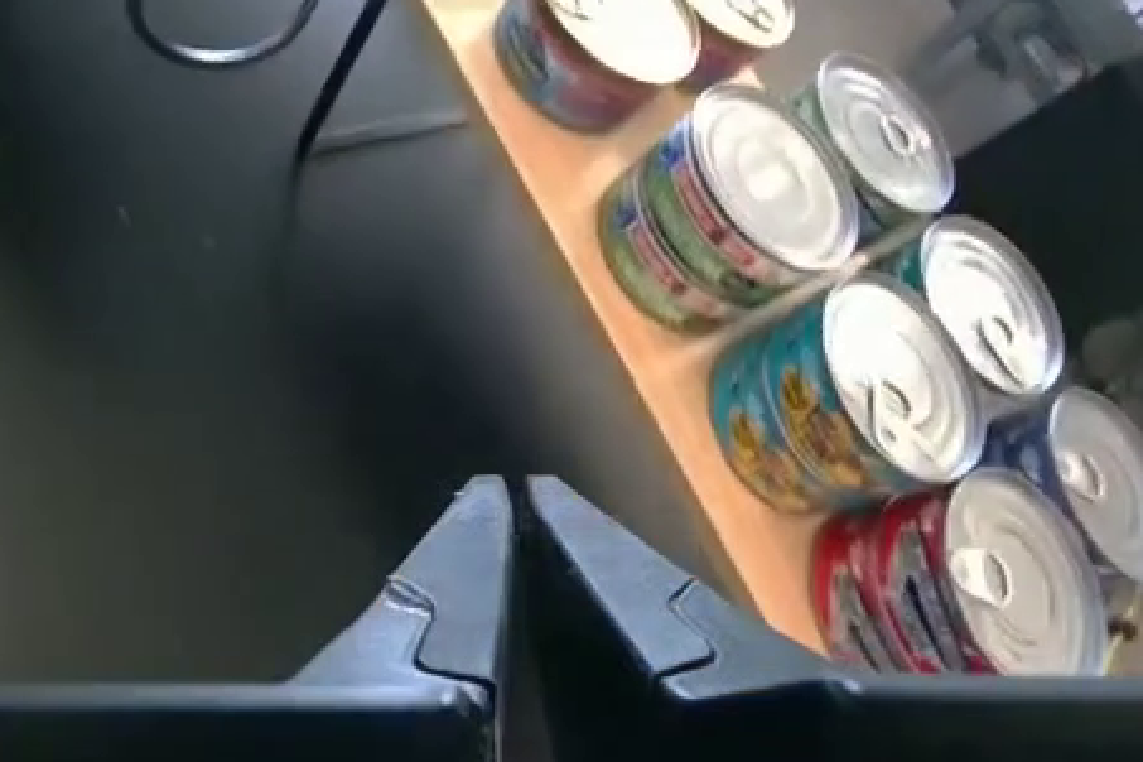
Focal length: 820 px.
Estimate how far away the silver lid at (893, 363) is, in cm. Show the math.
Actual size ≈ 8.3 cm
Edge pixels: (851, 279), (951, 479)
Size in pixels = √((951 - 851)² + (479 - 279)²) = 224 px
Distance = focal length × actual size / size in pixels = 820 × 8.3 / 224 = 30.4 cm
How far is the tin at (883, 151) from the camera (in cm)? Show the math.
Actual size ≈ 8.6 cm
Edge pixels: (833, 54), (917, 215)
Size in pixels = √((917 - 833)² + (215 - 54)²) = 182 px
Distance = focal length × actual size / size in pixels = 820 × 8.6 / 182 = 38.7 cm
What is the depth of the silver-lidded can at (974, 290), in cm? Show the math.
Actual size ≈ 8.8 cm
Edge pixels: (928, 224), (1046, 391)
Size in pixels = √((1046 - 928)² + (391 - 224)²) = 204 px
Distance = focal length × actual size / size in pixels = 820 × 8.8 / 204 = 35.4 cm
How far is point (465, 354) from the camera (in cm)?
48.4
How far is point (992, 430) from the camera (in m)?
0.36
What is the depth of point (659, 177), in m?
0.32
